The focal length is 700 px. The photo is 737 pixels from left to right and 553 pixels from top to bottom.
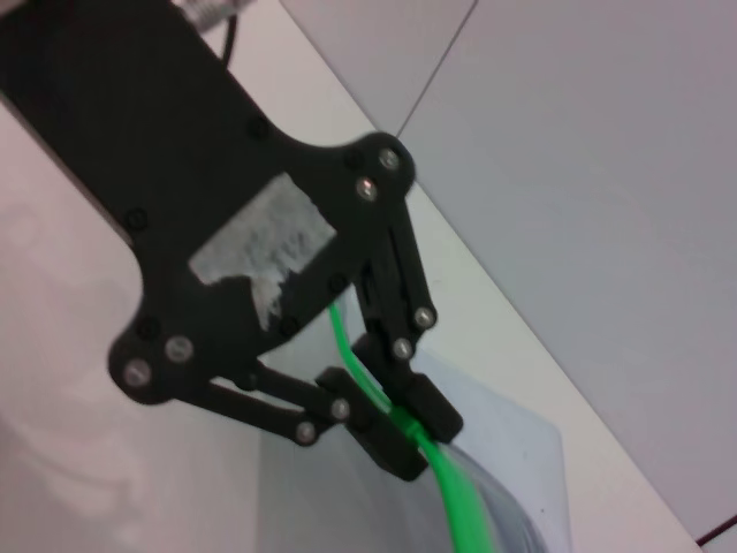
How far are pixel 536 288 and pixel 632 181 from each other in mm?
113

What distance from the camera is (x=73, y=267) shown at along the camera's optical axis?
0.361m

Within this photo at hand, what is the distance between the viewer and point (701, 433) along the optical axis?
1.426 ft

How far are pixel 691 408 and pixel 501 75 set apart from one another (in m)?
0.254

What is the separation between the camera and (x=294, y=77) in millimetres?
614

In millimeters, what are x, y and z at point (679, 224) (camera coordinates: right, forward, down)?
(179, 416, -32)

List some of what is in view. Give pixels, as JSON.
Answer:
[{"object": "zipper", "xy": [455, 499]}]

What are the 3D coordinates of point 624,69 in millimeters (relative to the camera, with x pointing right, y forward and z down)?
(147, 418, -124)

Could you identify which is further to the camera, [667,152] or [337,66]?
[337,66]

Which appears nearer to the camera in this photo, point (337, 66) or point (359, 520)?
point (359, 520)

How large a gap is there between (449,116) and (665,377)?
24.9 centimetres

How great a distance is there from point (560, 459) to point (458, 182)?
227mm

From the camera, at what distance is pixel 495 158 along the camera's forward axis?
1.701ft

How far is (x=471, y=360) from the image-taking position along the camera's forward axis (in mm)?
473

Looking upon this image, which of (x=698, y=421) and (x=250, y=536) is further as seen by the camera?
(x=698, y=421)

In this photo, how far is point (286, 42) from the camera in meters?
0.655

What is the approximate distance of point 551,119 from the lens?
0.469 metres

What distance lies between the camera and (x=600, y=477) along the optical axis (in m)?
0.455
